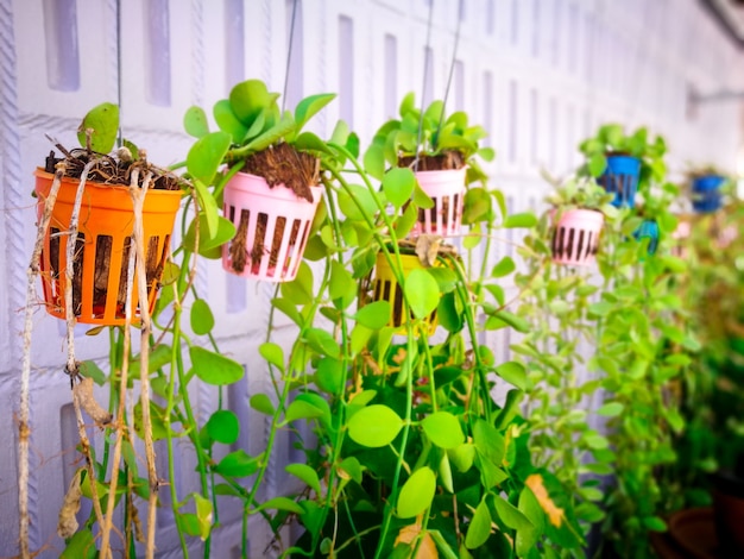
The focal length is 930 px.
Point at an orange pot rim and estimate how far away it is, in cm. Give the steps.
Pixel: (108, 194)
Opposite edges: (36, 183), (180, 205)
Size in pixels = √((180 - 36)² + (205 - 183)²) = 146 px
Actual size ≈ 11.1 cm
Depth = focal length × actual size / size in pixels = 930 × 11.1 / 146 = 70.7 cm
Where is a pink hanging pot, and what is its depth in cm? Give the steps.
Pixel: (266, 228)
Opposite edges: (262, 177), (270, 281)
Size in pixels = √((270 - 262)² + (281 - 177)²) = 104 px
Actual size ≈ 9.3 cm
Depth = focal length × actual size / size in pixels = 930 × 9.3 / 104 = 83.2 cm
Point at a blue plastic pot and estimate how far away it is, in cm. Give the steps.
Pixel: (622, 180)
Opposite edges: (620, 156), (623, 206)
Size in pixels = √((623 - 620)² + (206 - 156)²) = 50 px
Actual size ≈ 7.8 cm
Depth = focal length × actual size / size in pixels = 930 × 7.8 / 50 = 145.1 cm
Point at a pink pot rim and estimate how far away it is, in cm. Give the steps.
Pixel: (265, 190)
Opposite edges: (228, 181), (320, 198)
Size in pixels = √((320 - 228)² + (198 - 181)²) = 94 px
Actual size ≈ 8.2 cm
Depth = focal length × actual size / size in pixels = 930 × 8.2 / 94 = 81.1 cm
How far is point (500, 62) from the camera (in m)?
1.67
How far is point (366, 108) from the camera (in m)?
1.31
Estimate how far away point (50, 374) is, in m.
0.95
